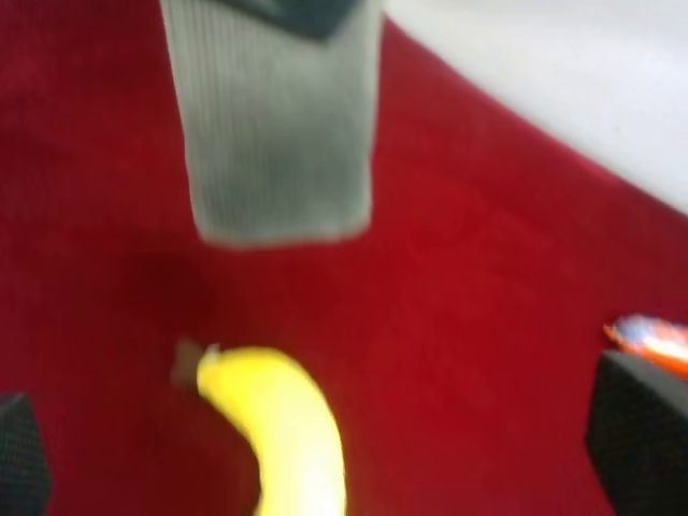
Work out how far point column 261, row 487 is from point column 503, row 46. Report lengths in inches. 13.1in.
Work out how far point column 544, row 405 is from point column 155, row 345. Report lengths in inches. 9.6in.
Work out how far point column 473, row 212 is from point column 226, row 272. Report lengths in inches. 6.9in.
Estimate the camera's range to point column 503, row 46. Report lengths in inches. 18.3in.
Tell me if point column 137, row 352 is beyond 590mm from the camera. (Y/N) N.
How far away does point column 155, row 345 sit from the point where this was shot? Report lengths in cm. 41.1cm.
